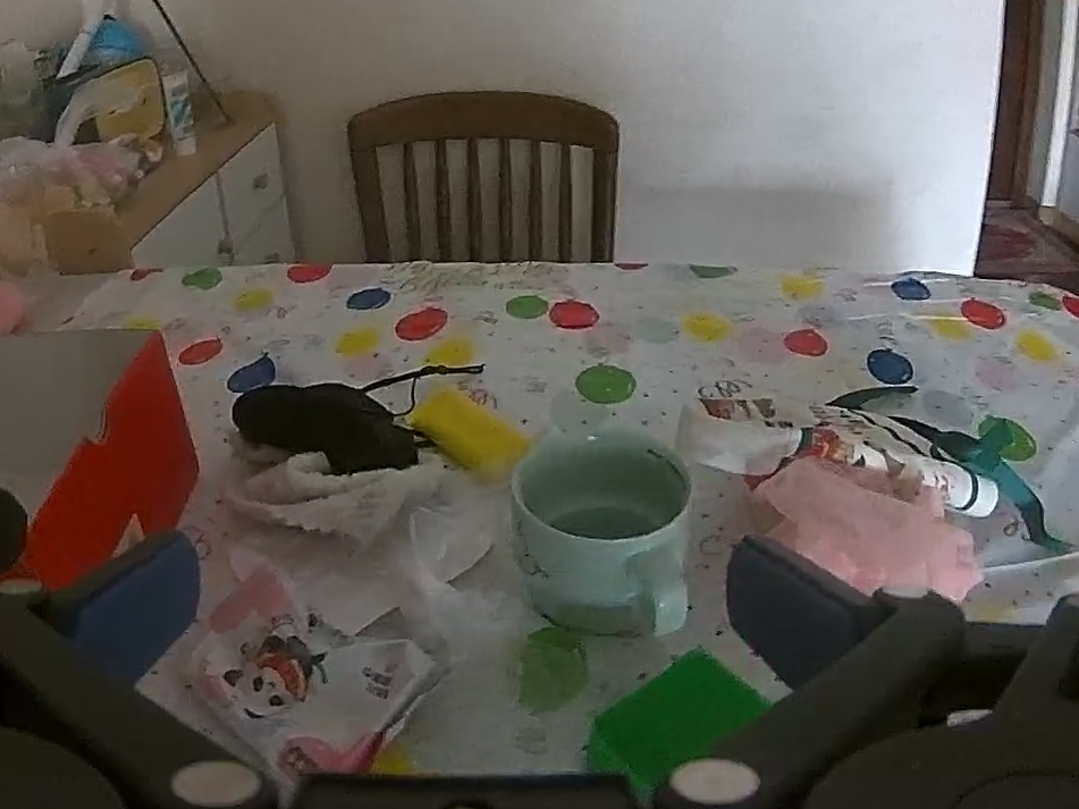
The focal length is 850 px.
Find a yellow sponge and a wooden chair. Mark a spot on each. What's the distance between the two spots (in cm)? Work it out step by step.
Yellow sponge: at (471, 431), depth ≈ 53.1 cm
Wooden chair: at (485, 178), depth ≈ 139.4 cm
Gap in the image plane ≈ 33.2 cm
Depth gap = 139.4 − 53.1 = 86.3 cm
Distance = √(gap in the image plane² + depth gap²) = √(33.2² + 86.3²) = 92.5 cm
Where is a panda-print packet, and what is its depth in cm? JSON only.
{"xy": [306, 677], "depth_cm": 34.7}
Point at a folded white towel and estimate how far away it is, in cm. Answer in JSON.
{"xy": [335, 496], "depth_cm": 43.6}
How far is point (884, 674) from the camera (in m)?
0.070
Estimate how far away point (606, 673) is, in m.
0.370
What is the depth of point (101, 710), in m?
0.064
